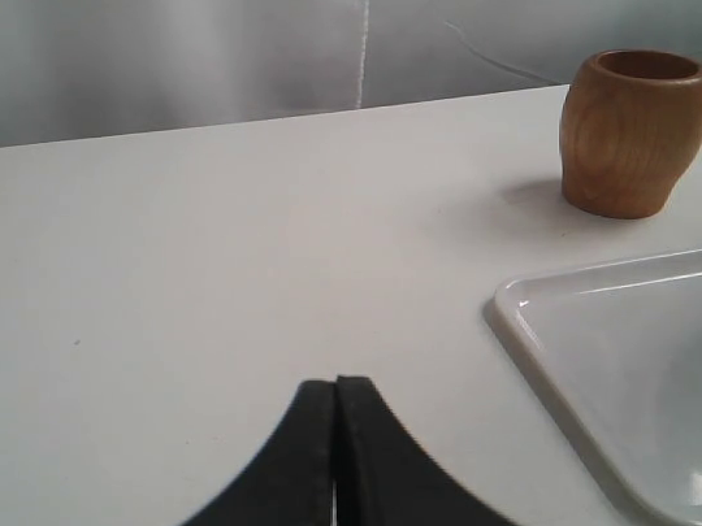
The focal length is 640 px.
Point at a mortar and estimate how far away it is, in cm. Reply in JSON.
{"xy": [635, 131], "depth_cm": 40.8}
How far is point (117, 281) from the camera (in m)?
0.456
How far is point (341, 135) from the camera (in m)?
0.615
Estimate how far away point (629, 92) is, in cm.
40.0
